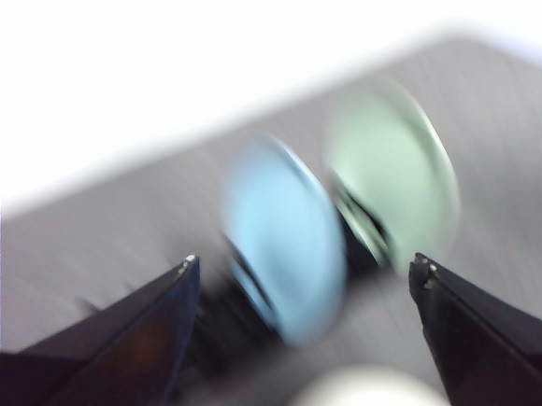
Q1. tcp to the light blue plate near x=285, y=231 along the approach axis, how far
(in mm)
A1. 316mm

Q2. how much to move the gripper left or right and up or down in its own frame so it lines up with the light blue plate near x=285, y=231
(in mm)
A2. Left: 23mm, down: 148mm

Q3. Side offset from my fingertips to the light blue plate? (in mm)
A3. Left: 23mm

